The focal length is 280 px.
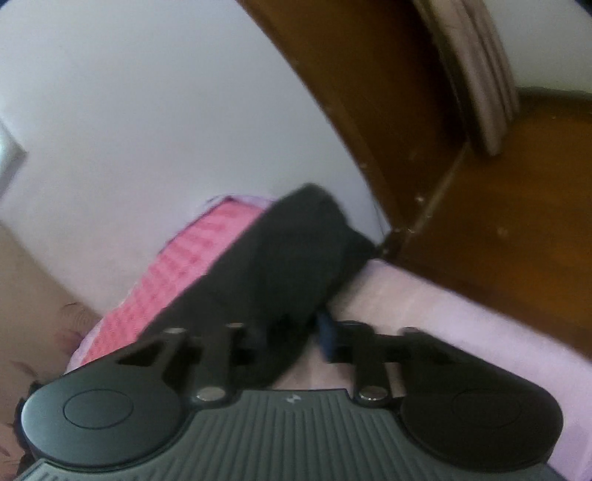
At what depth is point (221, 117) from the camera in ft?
1.417

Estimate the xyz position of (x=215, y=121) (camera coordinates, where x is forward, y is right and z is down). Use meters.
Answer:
(0.429, -0.140, -0.228)

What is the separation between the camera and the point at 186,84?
0.382m

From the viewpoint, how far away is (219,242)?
340 millimetres

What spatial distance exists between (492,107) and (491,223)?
15.85 inches

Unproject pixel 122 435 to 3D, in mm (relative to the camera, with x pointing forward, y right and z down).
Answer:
(37, -34, 36)

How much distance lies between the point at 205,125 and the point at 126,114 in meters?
0.141

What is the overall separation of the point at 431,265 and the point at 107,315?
78.9 cm

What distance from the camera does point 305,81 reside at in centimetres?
48.8

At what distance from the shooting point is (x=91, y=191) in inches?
13.83

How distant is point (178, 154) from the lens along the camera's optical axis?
0.414 metres

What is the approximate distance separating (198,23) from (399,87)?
0.516 m

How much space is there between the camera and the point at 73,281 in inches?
14.37

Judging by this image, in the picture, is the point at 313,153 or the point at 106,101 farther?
the point at 313,153

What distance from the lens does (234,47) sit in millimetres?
398

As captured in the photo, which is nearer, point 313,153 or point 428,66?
point 313,153

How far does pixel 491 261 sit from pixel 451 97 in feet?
1.830

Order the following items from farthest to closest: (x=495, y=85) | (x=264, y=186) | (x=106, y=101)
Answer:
(x=495, y=85) > (x=264, y=186) > (x=106, y=101)

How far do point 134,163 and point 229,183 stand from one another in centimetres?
17.3

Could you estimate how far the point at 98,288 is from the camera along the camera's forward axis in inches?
15.50

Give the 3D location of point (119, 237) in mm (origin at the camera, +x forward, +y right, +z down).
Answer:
(397, -295, -26)

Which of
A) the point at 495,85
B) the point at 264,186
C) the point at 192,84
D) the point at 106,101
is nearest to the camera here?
the point at 106,101
